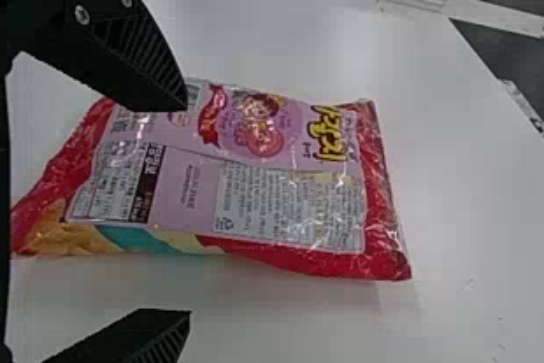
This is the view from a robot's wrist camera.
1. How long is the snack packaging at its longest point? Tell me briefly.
Around 0.232 metres long.
